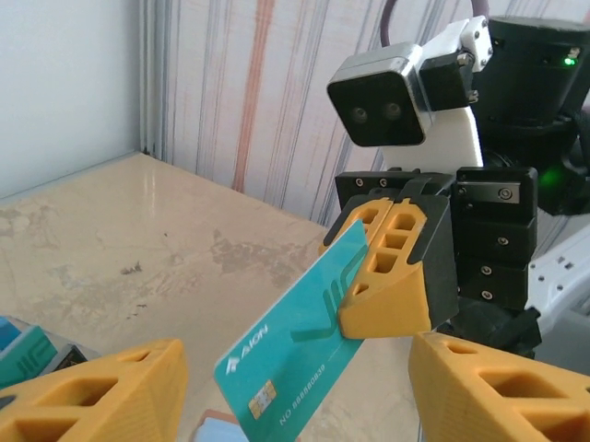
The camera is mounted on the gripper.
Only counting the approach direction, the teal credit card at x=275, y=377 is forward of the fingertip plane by 15 millimeters.
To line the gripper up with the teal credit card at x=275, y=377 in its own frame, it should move 6 millimeters to the left and 28 millimeters down.
